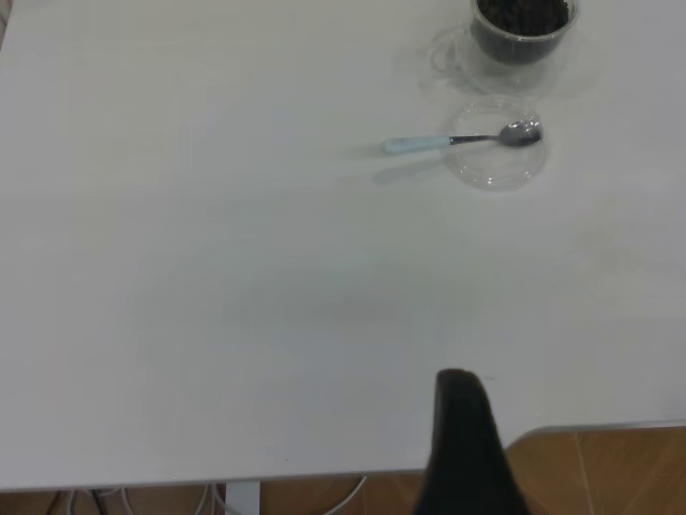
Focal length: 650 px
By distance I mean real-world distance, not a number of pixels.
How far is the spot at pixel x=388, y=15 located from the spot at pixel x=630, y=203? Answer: 27.8 centimeters
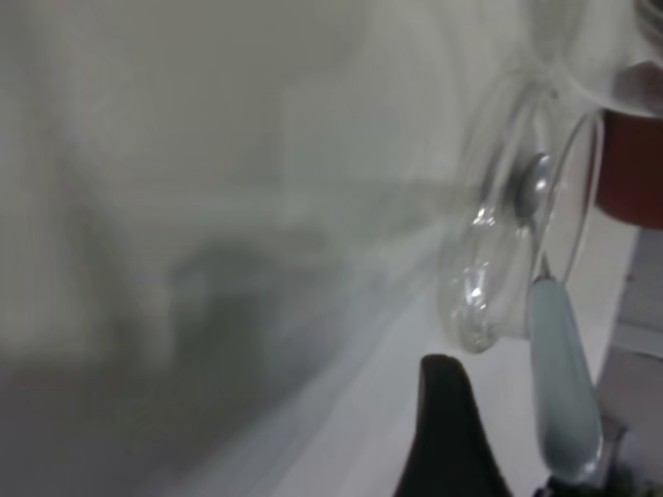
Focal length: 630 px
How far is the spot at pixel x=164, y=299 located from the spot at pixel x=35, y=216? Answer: 2.4 centimeters
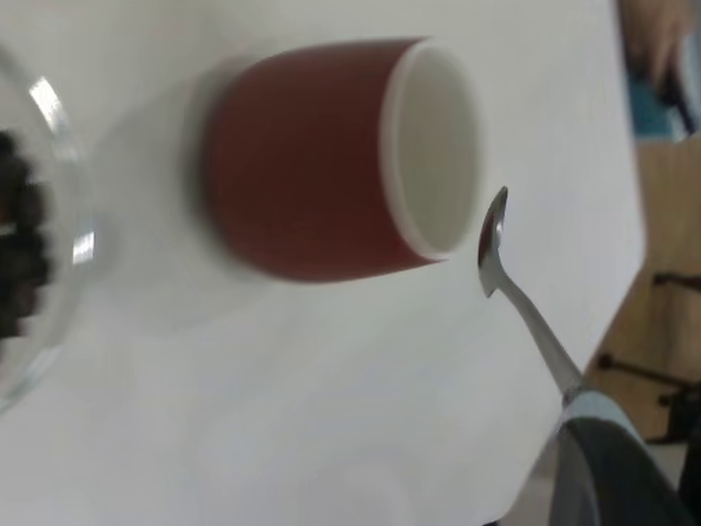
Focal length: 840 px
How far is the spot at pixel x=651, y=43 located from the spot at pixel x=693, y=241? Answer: 335.1 centimeters
